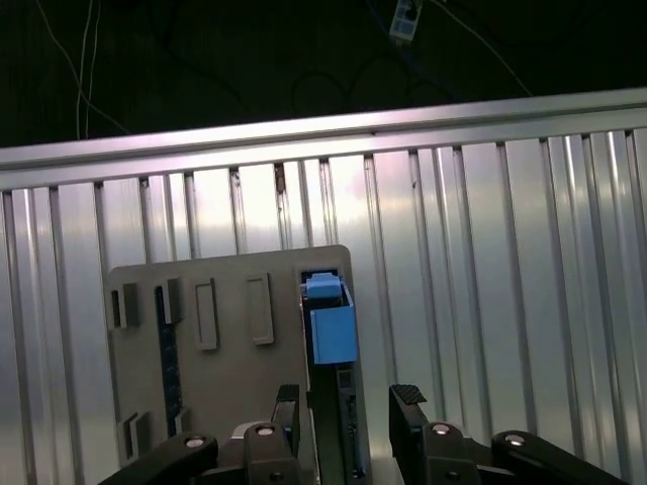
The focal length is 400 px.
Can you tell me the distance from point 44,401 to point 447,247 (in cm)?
37.8

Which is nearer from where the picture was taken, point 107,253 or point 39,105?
point 107,253

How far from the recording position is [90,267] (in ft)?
1.15

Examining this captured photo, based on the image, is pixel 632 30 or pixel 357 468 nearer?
pixel 357 468

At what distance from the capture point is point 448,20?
1.20 metres

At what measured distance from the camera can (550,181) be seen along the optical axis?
361 millimetres

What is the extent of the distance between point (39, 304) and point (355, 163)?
30.3 cm

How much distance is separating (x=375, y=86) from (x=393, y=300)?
995 mm

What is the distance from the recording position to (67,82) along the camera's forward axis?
3.941ft

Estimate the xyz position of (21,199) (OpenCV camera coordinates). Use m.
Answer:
(-0.263, -0.042, 0.349)

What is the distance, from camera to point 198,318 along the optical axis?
33.2cm

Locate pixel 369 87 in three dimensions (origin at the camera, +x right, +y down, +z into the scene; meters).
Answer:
(0.144, -0.476, 1.192)

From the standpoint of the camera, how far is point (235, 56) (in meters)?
1.19

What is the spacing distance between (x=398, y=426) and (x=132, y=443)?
0.27 m

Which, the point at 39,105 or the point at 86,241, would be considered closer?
the point at 86,241

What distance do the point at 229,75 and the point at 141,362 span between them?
105.7 centimetres

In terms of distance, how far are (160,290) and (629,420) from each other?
0.42 m

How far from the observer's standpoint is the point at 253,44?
3.914 ft

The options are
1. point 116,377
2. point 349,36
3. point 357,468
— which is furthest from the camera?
point 349,36

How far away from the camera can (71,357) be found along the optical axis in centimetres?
34.7

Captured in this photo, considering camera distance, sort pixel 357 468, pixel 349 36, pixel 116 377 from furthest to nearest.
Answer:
pixel 349 36 > pixel 116 377 > pixel 357 468

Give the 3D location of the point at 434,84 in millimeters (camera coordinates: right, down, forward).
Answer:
(339, -488, 1196)

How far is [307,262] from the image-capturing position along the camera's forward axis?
1.125ft
